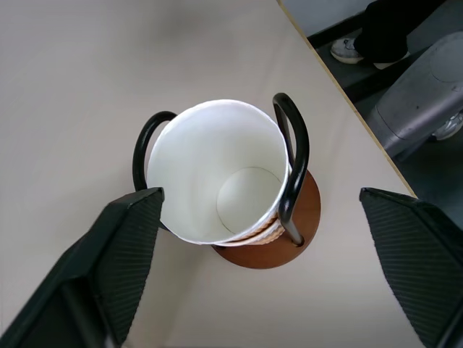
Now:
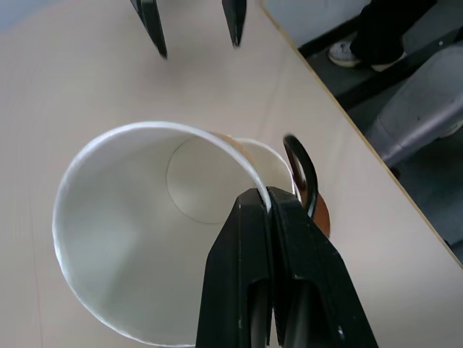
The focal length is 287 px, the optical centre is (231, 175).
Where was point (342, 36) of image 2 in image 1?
[346, 33]
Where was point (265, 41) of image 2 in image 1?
[265, 15]
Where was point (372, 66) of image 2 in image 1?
[375, 64]
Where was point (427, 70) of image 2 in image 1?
[430, 57]
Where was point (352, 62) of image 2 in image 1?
[355, 59]
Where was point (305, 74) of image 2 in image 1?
[304, 49]
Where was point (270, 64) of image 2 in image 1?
[269, 39]
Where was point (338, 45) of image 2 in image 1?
[342, 41]
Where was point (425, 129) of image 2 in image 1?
[425, 119]
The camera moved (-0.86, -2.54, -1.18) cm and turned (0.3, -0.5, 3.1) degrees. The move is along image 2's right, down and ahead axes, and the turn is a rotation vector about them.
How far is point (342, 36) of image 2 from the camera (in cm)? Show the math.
Same point in image 1: (346, 33)
Lens distortion: small
Corrected for the turn = (346, 33) rotated by (-0.3, 0.5, -3.1) degrees = (341, 28)
Shift in y = 28 − 36 = -8 px, too small to triangulate
Estimated depth ≈ 102.2 cm
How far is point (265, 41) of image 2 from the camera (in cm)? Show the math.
Same point in image 1: (265, 15)
Lens distortion: small
Corrected for the turn = (265, 15) rotated by (-0.3, 0.5, -3.1) degrees = (259, 15)
Shift in y = 15 − 41 = -26 px
Pixels from centre = 15 − 175 = -160 px
Depth = (focal length × move down − pixels from centre × move ahead) ÷ shift = (287 × (-2.54) − (-160) × (-1.18)) ÷ (-26) = (-728.98 − 188.8) ÷ (-26) = -917.78 ÷ (-26) = 35.3 cm
